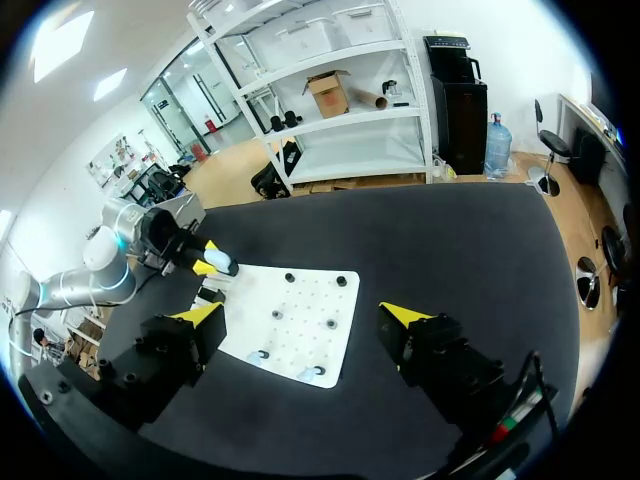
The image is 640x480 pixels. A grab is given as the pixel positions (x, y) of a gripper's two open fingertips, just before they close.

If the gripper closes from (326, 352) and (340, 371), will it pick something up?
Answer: No

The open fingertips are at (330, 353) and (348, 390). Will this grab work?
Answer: No

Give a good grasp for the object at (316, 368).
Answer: [[311, 352], [326, 390]]

